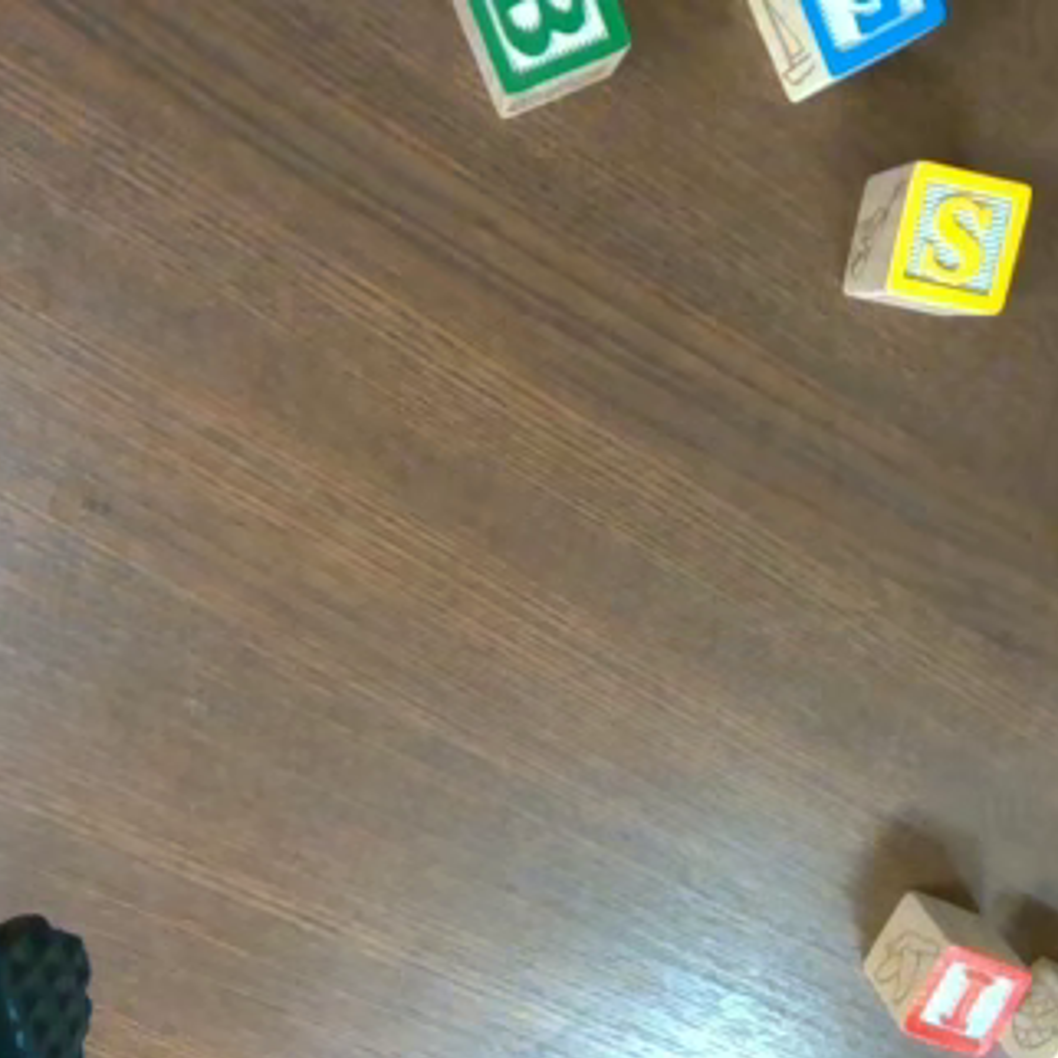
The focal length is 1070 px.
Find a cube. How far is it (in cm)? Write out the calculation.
Location: (944, 215)
Opposite edges: (860, 222), (1017, 258)
Size in pixels = sqrt((1017 - 860)^2 + (258 - 222)^2) = 161 px
True size ≈ 3.8 cm
Depth = focal length * true size / size in pixels = 1070 * 3.8 / 161 = 25.3 cm
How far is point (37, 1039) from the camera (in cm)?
8.3
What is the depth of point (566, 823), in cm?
30.8
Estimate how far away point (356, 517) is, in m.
0.28
